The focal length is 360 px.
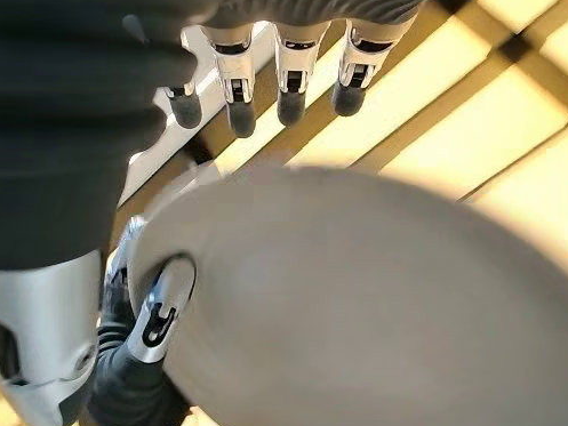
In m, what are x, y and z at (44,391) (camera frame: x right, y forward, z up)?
(-0.070, 0.097, -0.053)

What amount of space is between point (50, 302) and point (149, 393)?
0.448 feet

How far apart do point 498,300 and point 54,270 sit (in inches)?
7.50

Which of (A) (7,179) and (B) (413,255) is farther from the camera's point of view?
(B) (413,255)

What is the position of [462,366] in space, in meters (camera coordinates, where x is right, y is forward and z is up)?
(0.087, 0.190, -0.076)

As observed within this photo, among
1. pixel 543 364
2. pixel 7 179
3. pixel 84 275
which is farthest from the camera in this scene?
pixel 543 364

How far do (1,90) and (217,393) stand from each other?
0.656 ft

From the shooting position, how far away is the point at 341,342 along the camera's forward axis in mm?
191

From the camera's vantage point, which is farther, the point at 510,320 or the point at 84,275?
the point at 510,320

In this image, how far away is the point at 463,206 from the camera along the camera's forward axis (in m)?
0.17

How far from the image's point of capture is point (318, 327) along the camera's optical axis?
0.19 metres

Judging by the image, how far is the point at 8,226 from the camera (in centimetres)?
6.1

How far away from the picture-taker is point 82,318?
0.09 metres

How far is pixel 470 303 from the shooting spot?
0.616ft

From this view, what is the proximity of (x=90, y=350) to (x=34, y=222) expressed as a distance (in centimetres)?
6.0

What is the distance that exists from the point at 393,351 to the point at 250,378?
79 millimetres

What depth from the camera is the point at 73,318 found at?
3.42 inches

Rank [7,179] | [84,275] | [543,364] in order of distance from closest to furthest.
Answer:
1. [7,179]
2. [84,275]
3. [543,364]

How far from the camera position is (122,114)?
0.200 ft

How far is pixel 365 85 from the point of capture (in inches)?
6.71

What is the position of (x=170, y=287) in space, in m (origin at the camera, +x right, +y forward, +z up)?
(-0.056, 0.171, -0.037)

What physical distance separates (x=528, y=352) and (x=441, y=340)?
3.7cm

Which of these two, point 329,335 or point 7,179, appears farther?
point 329,335
